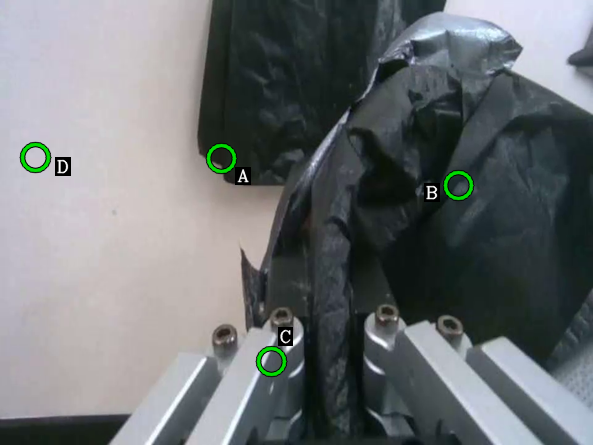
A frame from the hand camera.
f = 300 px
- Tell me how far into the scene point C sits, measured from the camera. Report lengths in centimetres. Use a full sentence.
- The picture puts point C at a depth of 8.4 cm.
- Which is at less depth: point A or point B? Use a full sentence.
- Between point A and point B, the lens is nearest to point B.
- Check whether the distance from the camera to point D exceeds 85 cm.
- No.
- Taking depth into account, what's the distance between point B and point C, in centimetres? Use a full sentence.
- The vector from point B to point C has a length of 10.3 cm.
